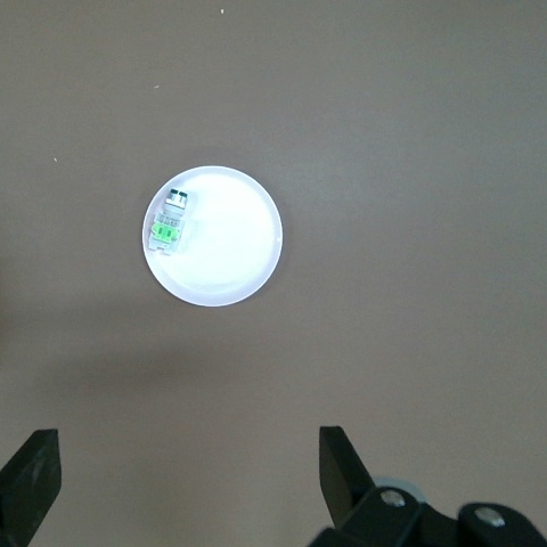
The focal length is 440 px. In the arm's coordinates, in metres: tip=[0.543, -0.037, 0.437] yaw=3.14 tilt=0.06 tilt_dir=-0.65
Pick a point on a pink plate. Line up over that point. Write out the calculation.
Pink plate: at (234, 268)
Where the gripper would land: (223, 293)
Error right in the image ≈ 0.015 m
Error up in the image ≈ 0.033 m
Image right, in the arm's axes = (cos(yaw), sin(yaw)) = (cos(3.14), sin(3.14)) = (-1.000, 0.002)
Image up, in the arm's axes = (-sin(yaw), cos(yaw)) = (-0.002, -1.000)
Move = error right * image right + error up * image up = 0.015 * (-1.000, 0.002) + 0.033 * (-0.002, -1.000) = (-0.015, -0.033) m
Target = tip + move = (0.543, -0.037) + (-0.015, -0.033) = (0.528, -0.070) m
Distance to move = sqrt((-0.015)^2 + (-0.033)^2) = 0.036 m
Lined up before the move (within 0.02 m)? 0.036 >= 0.02, so no
